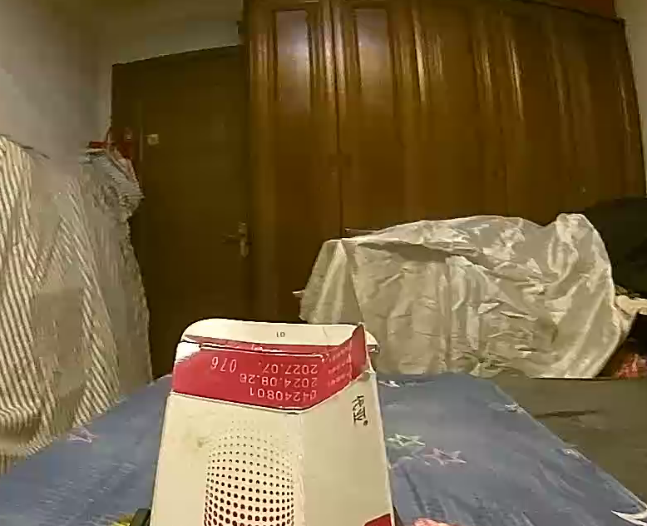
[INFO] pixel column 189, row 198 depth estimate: 268 cm
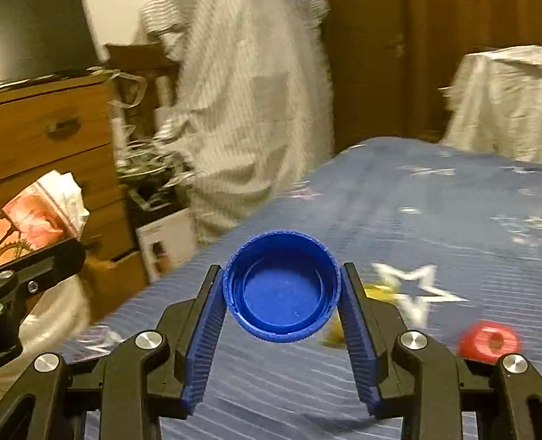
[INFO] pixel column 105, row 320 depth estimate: 38 cm
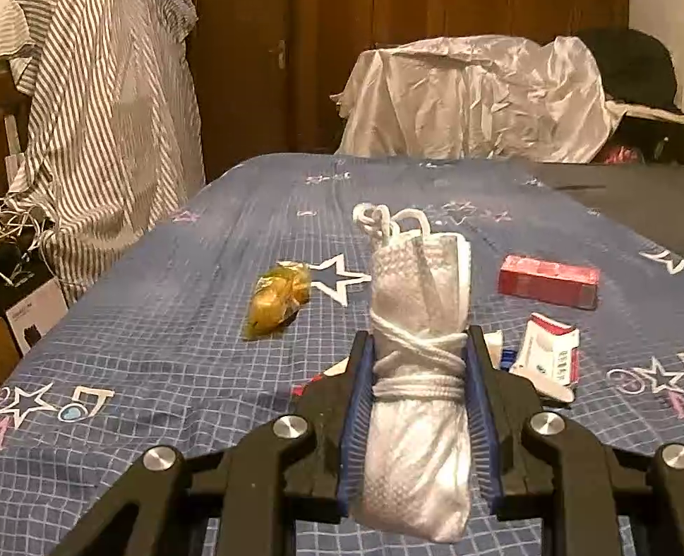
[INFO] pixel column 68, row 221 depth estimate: 103 cm
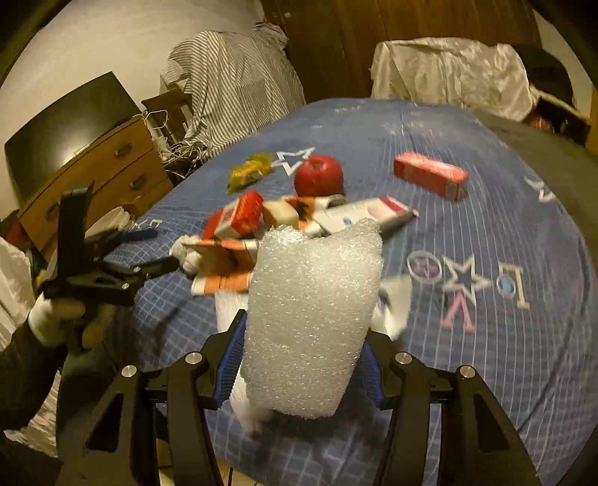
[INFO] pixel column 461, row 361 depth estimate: 14 cm
